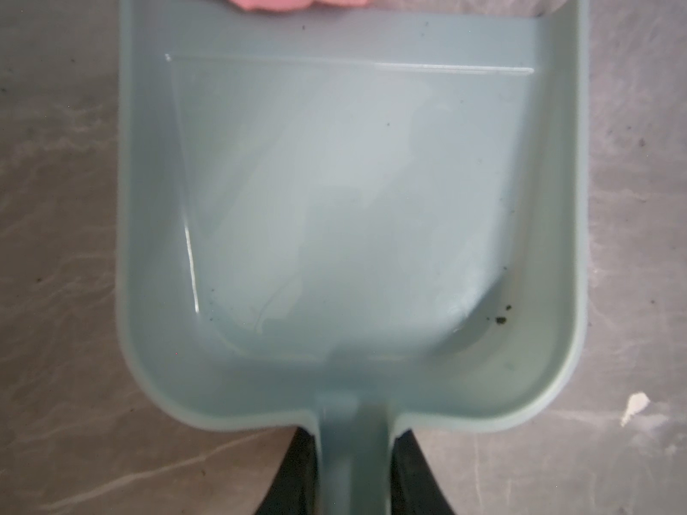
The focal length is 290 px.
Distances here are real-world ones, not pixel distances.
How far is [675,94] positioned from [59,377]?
225mm

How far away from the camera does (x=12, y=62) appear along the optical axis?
0.090m

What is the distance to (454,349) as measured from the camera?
97 mm

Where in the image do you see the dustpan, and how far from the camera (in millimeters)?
[343, 201], 93 millimeters

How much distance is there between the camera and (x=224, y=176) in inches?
3.65

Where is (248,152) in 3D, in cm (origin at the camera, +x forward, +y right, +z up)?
(9.2, -3.0, 3.1)

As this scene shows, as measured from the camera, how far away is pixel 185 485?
105 millimetres

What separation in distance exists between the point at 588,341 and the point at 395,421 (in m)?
0.081

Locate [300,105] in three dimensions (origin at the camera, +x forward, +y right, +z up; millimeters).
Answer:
(91, -13, 45)

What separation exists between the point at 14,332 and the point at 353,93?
0.132 m

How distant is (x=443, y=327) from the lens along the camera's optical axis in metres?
0.097

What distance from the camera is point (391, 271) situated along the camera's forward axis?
0.095m

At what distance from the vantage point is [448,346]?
9.7 centimetres

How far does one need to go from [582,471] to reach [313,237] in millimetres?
129

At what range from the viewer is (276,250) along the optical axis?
95mm
